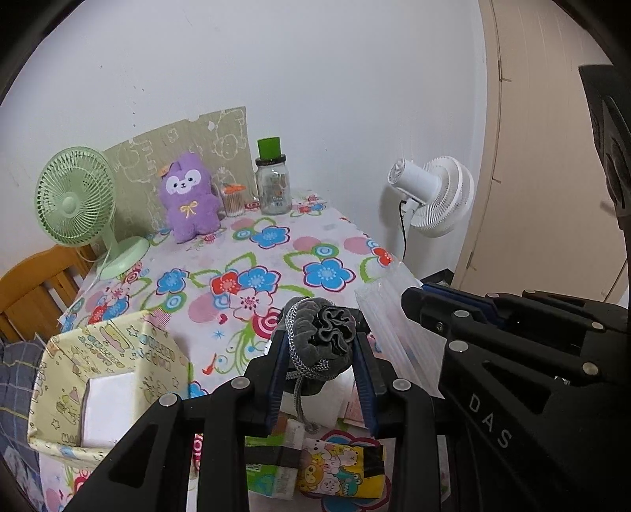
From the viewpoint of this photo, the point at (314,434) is 19.8 cm away.
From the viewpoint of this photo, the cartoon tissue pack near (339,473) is 14.7 cm away.
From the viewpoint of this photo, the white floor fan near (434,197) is 67.6 cm away.
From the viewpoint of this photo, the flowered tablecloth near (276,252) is 44.6 cm away.
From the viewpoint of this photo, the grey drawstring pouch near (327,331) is 11.3 cm away.
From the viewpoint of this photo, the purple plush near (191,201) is 48.5 cm away.
